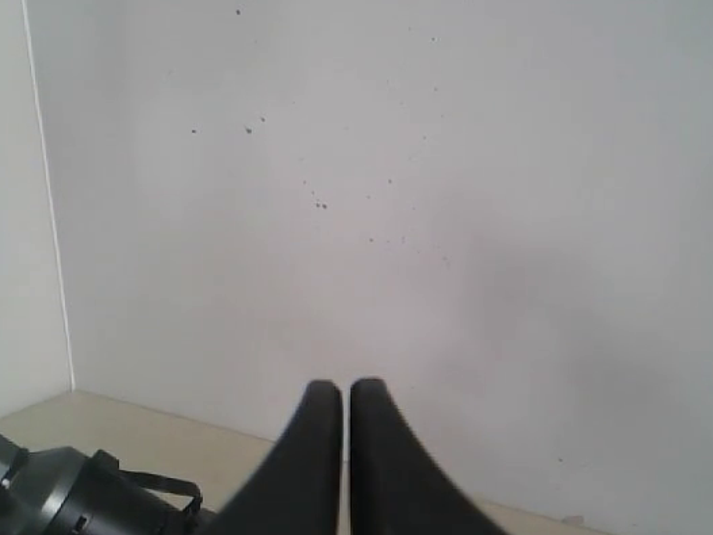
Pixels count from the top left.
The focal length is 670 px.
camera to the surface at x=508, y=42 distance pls 25.1 inches
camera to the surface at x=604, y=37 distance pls 23.2 inches
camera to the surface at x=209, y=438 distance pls 37.6 inches
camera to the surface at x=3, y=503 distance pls 14.6 inches
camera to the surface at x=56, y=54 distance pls 39.6 inches
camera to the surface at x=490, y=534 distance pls 2.8 inches
